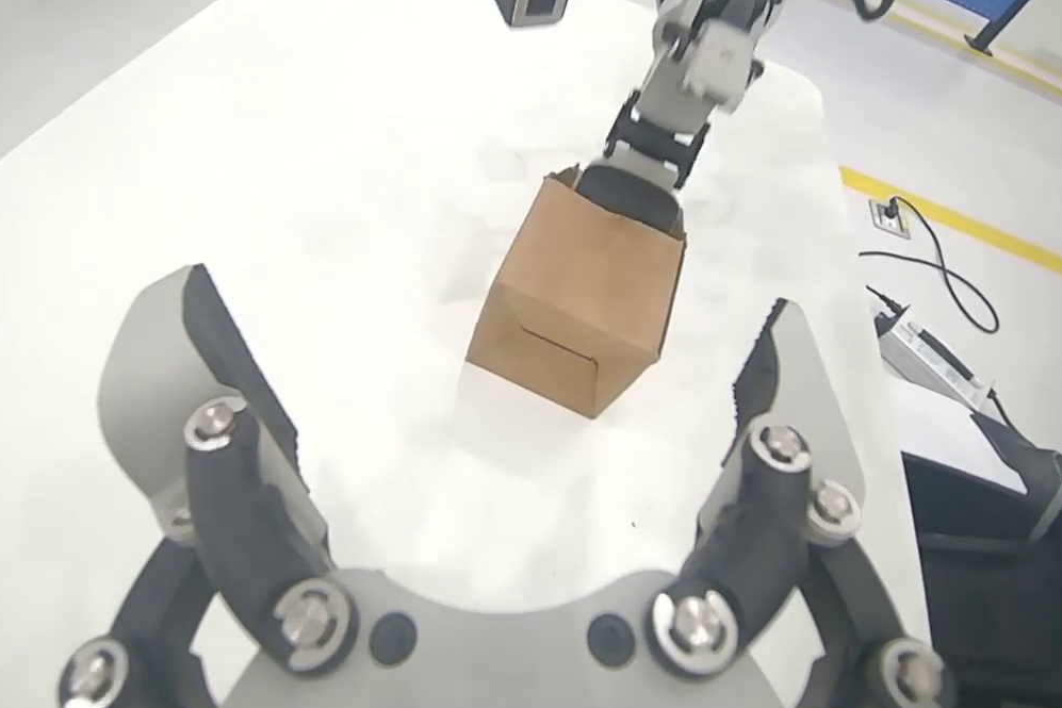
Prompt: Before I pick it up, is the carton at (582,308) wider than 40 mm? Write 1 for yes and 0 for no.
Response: 1

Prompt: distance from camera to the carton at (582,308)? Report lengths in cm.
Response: approx. 23 cm

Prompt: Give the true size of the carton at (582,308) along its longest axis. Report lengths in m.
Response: approx. 0.14 m

